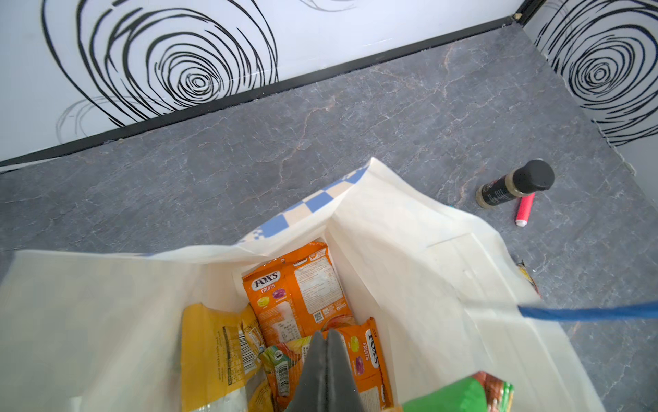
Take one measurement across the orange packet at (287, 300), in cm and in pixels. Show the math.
True span ≈ 12.3 cm
Edges: (255, 312), (338, 281)
Apparent span = √((338 - 255)² + (312 - 281)²) = 89 px
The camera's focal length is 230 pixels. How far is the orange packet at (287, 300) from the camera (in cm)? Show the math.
Depth = focal length · true span / apparent span = 230 · 12.3 / 89 = 31.8 cm
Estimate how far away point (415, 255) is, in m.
0.167
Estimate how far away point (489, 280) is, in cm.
12.2
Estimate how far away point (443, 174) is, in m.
0.420
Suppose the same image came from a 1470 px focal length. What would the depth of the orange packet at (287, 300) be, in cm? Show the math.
Depth = focal length · true span / apparent span = 1470 · 12.3 / 89 = 203.2 cm
